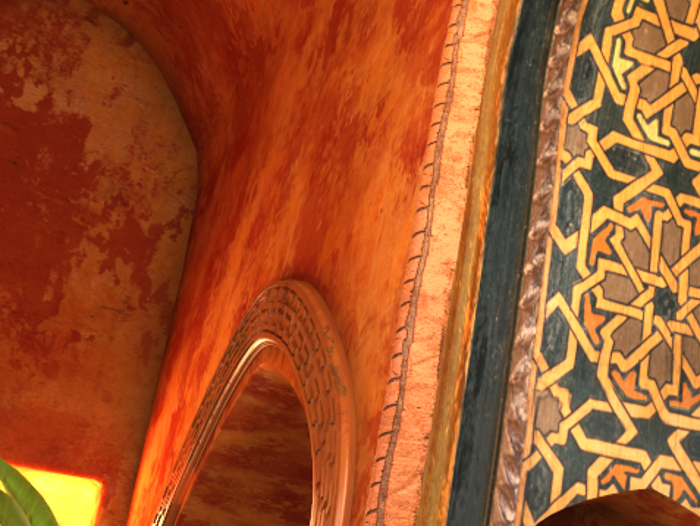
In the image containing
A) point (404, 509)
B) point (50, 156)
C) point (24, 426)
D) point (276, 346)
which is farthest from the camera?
point (50, 156)

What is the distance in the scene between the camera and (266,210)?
535cm

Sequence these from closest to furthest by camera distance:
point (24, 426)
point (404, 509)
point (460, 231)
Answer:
point (404, 509) < point (460, 231) < point (24, 426)

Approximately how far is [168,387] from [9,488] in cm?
115

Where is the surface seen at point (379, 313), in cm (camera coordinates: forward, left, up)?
(338, -8, -14)

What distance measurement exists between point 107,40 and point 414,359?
524 cm

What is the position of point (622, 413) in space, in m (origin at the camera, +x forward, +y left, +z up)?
(2.92, -0.65, -0.36)

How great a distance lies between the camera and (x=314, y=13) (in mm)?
5421

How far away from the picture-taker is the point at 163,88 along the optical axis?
763 cm

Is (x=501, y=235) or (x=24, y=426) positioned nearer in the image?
(x=501, y=235)

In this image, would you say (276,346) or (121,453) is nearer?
(276,346)

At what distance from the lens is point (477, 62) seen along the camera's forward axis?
10.1 feet

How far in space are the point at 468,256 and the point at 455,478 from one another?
519mm

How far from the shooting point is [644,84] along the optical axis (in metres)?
3.21

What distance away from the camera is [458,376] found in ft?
9.23

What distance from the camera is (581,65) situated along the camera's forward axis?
3.17 meters

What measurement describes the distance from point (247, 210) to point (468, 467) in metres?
3.20

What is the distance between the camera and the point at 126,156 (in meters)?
7.44

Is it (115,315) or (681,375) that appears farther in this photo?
(115,315)

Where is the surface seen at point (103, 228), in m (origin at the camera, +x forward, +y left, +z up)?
(7.28, 1.31, 0.18)

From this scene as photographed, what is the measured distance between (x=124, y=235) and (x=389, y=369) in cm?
443

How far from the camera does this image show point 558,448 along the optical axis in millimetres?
2836

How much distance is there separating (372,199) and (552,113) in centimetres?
80
